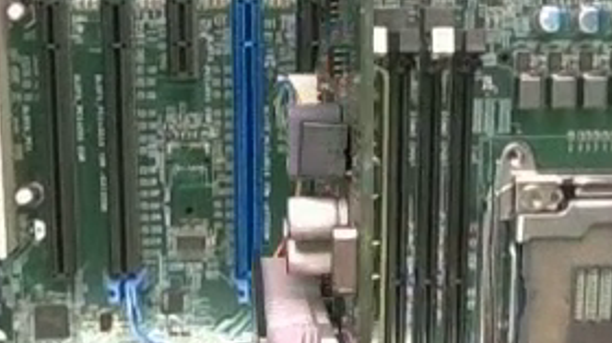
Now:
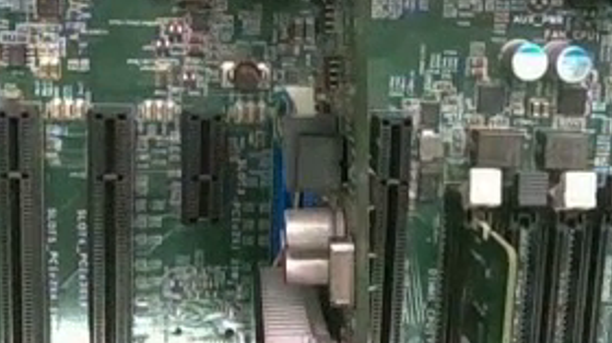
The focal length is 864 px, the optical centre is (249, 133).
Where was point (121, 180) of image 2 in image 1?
[124, 48]
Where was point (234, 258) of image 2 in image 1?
[207, 107]
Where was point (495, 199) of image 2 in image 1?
[383, 49]
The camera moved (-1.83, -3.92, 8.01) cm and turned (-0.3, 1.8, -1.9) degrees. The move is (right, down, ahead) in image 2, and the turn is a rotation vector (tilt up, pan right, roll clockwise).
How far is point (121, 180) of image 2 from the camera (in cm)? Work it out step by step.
In image 1: (124, 48)
Lens distortion: small
Corrected for the turn = (124, 48) rotated by (0.3, -1.8, 1.9) degrees = (99, 38)
Parallax in y = 38 - 180 = -142 px
Pixels from centre = 38 - 133 = -95 px
Depth = (focal length * move down - pixels from centre * move ahead) / parallax = (864 * (-3.92) - (-95) * 8.01) / (-142) = (-3386.88 - (-760.95)) / (-142) = -2625.93 / (-142) = 18.5 cm
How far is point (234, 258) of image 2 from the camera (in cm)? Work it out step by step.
In image 1: (207, 107)
Lens distortion: small
Corrected for the turn = (207, 107) rotated by (0.3, -1.8, 1.9) degrees = (181, 101)
Parallax in y = 101 - 258 = -157 px
Pixels from centre = 101 - 133 = -32 px
Depth = (focal length * move down - pixels from centre * move ahead) / parallax = (864 * (-3.92) - (-32) * 8.01) / (-157) = (-3386.88 - (-256.32)) / (-157) = -3130.56 / (-157) = 19.9 cm
